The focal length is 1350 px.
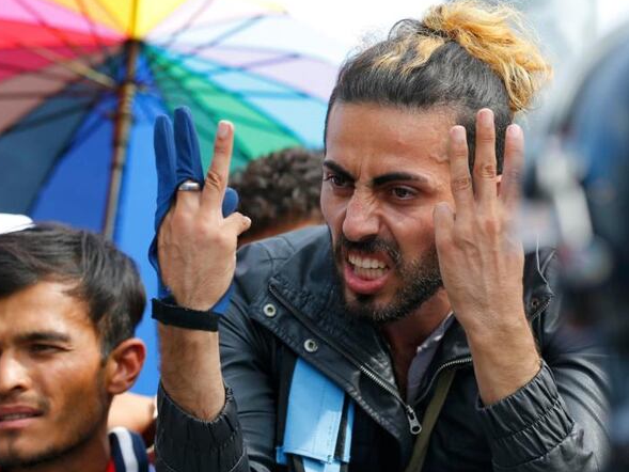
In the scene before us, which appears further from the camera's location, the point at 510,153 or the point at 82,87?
the point at 82,87

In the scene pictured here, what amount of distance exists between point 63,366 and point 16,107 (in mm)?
1865

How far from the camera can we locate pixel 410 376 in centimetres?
294

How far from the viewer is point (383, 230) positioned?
2.88 m

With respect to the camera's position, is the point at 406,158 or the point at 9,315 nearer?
the point at 406,158

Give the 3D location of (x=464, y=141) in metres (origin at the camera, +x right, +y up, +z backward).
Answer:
(0.29, 0.18, -2.62)

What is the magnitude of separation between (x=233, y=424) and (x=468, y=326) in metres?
0.48

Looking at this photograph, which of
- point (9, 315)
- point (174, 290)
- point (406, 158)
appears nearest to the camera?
point (174, 290)

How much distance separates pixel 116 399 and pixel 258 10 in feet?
5.75

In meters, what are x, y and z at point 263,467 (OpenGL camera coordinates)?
(-0.11, -0.48, -2.78)

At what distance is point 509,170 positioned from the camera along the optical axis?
8.54ft

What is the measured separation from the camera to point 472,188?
8.60 feet

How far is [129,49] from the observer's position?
4.82 metres

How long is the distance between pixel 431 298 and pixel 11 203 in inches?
95.1

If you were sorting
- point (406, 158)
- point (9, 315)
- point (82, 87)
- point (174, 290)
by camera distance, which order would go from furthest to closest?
point (82, 87) > point (9, 315) > point (406, 158) > point (174, 290)

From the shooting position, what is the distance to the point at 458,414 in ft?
9.25

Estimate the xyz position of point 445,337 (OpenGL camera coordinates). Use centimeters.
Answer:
(28, -22, -289)

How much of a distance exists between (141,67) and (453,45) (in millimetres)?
2013

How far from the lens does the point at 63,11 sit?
15.6 ft

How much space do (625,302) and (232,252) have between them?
1705 mm

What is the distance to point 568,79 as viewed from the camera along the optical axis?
36.4 inches

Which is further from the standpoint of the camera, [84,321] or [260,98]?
[260,98]

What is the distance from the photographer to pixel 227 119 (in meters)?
5.10
